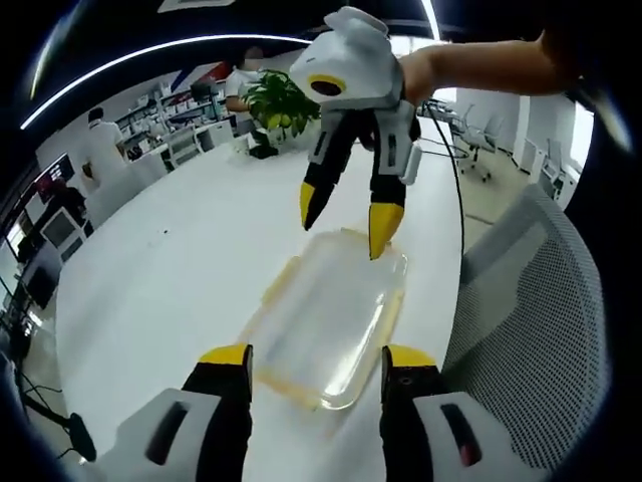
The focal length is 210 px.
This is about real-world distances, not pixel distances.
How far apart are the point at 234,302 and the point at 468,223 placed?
80.27 inches

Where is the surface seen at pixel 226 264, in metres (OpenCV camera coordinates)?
(-0.149, 0.026, 0.323)

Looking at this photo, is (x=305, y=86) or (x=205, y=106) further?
(x=205, y=106)

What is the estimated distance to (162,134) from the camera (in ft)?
10.769

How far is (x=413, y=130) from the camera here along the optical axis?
0.455 feet

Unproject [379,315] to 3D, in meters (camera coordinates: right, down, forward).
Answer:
(0.074, 0.081, 0.238)

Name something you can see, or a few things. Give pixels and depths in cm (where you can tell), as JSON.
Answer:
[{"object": "mesh office chair", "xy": [542, 331]}, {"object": "clear plastic food container", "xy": [336, 316]}, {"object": "yellow latches", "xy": [269, 291], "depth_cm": 27.9}, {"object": "big white table", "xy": [171, 271], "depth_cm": 32.2}]

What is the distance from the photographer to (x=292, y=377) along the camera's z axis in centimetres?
19.3

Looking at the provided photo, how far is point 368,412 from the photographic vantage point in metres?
0.157

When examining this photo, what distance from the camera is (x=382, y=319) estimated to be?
23.4 cm

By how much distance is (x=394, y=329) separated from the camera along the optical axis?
0.222 meters

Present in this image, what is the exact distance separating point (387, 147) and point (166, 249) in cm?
45.1

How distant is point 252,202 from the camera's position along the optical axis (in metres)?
0.465

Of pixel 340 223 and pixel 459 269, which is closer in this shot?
pixel 459 269

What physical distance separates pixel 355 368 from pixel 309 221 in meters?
0.163

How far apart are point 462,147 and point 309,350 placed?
12.830 ft

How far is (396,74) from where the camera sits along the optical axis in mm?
108

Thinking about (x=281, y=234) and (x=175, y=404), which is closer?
(x=175, y=404)
